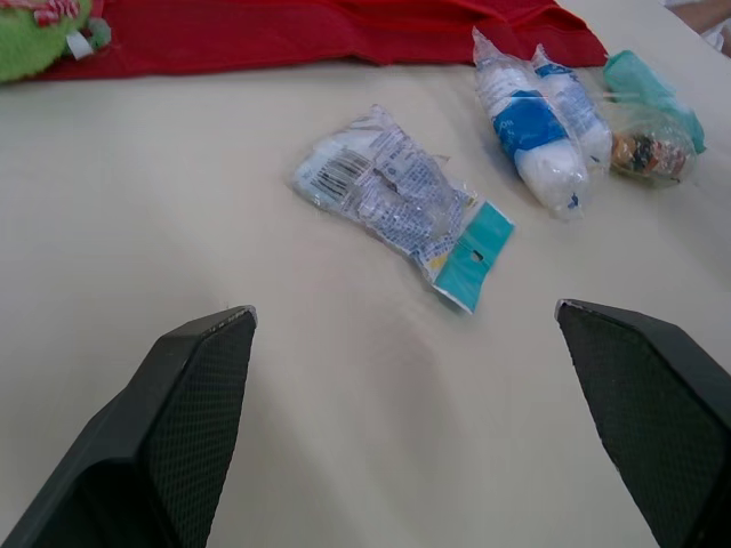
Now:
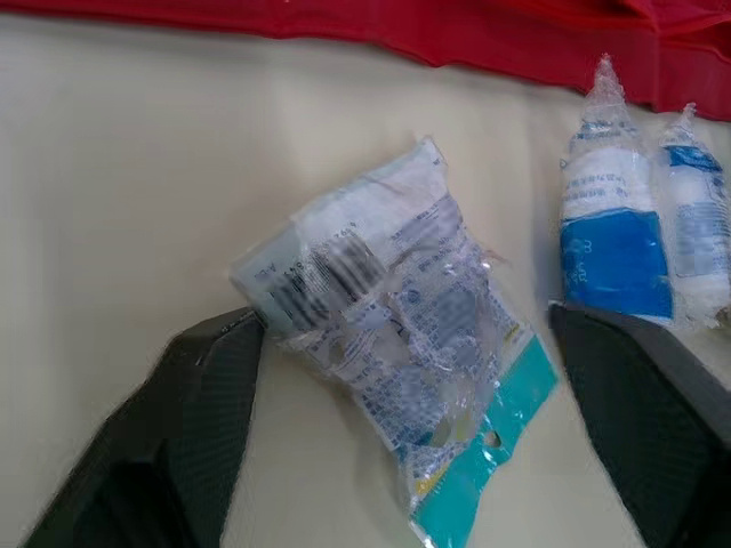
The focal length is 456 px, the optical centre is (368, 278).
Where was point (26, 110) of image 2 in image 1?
[197, 97]
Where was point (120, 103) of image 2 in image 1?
[231, 91]
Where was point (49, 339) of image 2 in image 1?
[240, 179]
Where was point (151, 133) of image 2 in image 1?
[248, 101]
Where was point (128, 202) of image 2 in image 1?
[250, 128]
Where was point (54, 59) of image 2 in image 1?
[199, 78]
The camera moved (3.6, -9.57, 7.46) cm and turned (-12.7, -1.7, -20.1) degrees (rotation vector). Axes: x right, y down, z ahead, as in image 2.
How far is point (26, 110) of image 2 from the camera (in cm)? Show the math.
In image 1: (197, 97)
Lens distortion: small
Corrected for the turn = (197, 97) rotated by (12.7, 1.7, 20.1) degrees = (290, -84)
Disparity in x = 290 - 26 = 264 px
Pixels from centre = 290 - 368 = -78 px
Depth = (focal length * move right - pixels from centre * move ahead) / disparity = (456 * 3.6 - (-78) * 7.46) / 264 = (1641.6 - (-581.88)) / 264 = 2223.48 / 264 = 8.4 cm
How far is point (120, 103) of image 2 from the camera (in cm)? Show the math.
In image 1: (231, 91)
Lens distortion: small
Corrected for the turn = (231, 91) rotated by (12.7, 1.7, 20.1) degrees = (328, -78)
Disparity in x = 328 - 120 = 208 px
Pixels from centre = 328 - 368 = -40 px
Depth = (focal length * move right - pixels from centre * move ahead) / disparity = (456 * 3.6 - (-40) * 7.46) / 208 = (1641.6 - (-298.4)) / 208 = 1940 / 208 = 9.3 cm
